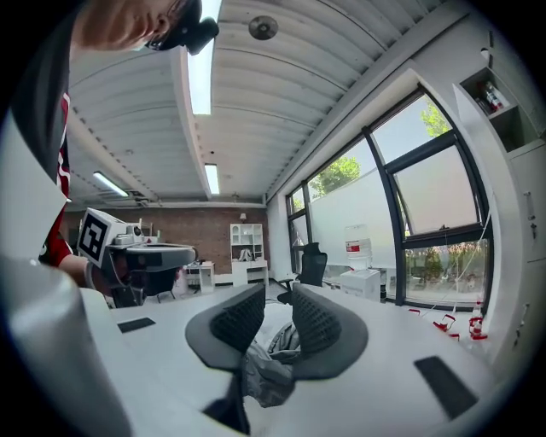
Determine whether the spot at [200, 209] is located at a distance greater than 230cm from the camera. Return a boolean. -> true
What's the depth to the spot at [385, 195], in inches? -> roughly 52.5in
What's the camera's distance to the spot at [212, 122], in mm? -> roughly 1576mm
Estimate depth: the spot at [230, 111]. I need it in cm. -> roughly 145.0cm
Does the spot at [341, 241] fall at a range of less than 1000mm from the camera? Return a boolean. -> false
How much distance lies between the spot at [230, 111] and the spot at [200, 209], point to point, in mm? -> roughly 3585mm
